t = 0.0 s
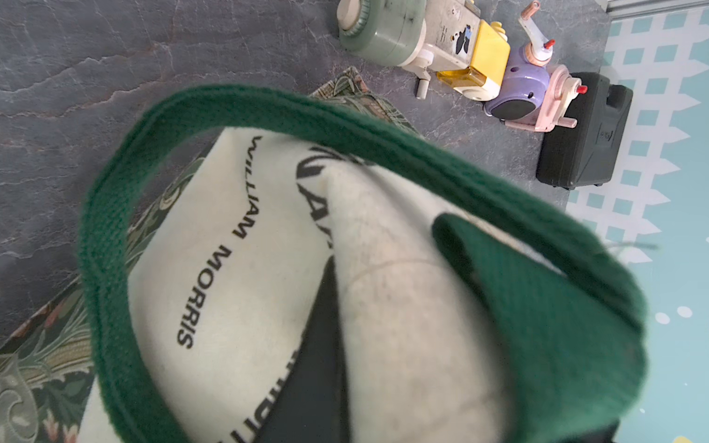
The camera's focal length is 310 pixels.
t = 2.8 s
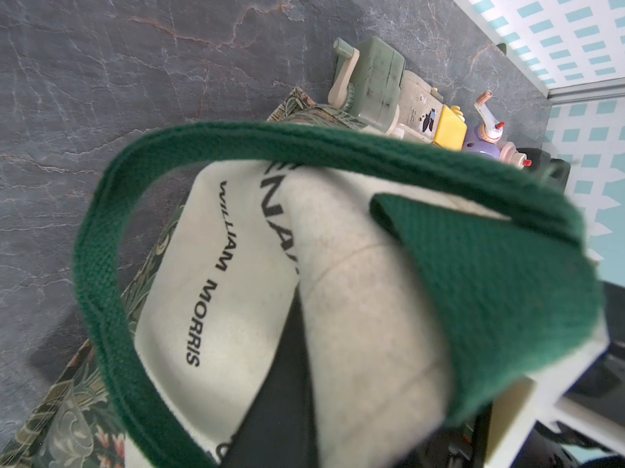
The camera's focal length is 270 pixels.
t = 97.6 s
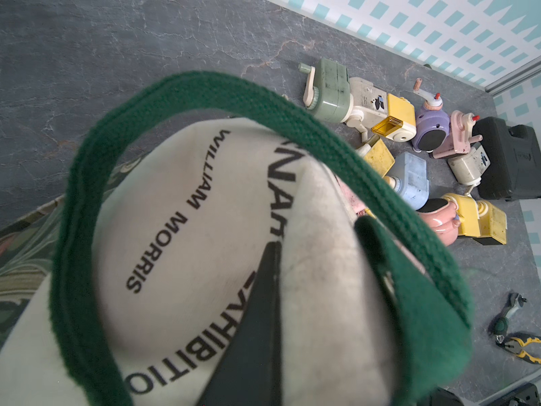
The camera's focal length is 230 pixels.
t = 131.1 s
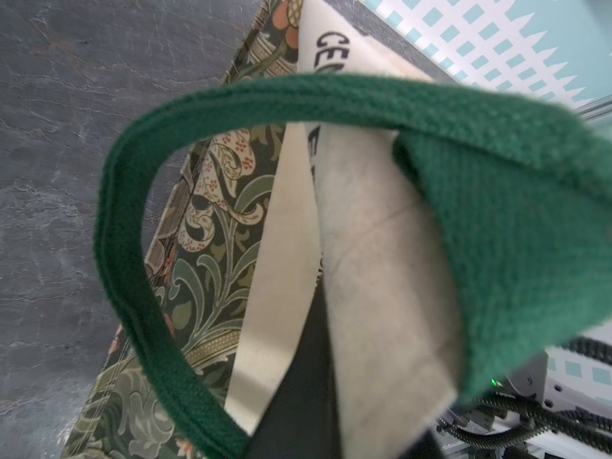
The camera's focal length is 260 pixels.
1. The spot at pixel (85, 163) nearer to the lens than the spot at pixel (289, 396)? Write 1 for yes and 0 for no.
0
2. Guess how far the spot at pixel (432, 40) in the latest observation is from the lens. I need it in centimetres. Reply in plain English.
The distance from the camera to the spot at pixel (432, 40) in the latest observation is 53.3 centimetres.
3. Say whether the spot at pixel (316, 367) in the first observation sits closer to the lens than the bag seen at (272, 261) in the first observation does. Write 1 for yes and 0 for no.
1
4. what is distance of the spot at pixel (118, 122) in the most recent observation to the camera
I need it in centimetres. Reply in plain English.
The estimated depth of the spot at pixel (118, 122) in the most recent observation from the camera is 27.1 centimetres.
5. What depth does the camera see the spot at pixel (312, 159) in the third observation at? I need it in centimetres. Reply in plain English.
The image puts the spot at pixel (312, 159) in the third observation at a depth of 9.0 centimetres.
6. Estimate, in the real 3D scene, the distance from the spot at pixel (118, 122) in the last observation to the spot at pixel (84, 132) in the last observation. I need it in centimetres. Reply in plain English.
As the crow flies, the spot at pixel (118, 122) in the last observation to the spot at pixel (84, 132) in the last observation is 3.0 centimetres.
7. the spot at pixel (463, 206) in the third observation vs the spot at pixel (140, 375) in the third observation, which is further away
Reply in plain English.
Of the pair the spot at pixel (463, 206) in the third observation and the spot at pixel (140, 375) in the third observation, the one farther out is the spot at pixel (463, 206) in the third observation.
